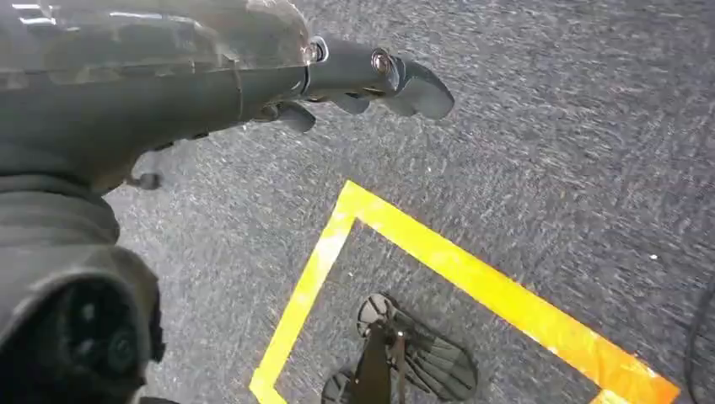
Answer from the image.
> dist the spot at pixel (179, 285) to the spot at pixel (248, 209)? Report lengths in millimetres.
321 mm
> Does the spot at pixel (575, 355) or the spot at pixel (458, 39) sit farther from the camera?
The spot at pixel (458, 39)
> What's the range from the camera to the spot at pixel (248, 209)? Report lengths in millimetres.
773 mm
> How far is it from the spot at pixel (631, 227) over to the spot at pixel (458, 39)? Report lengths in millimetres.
340 mm
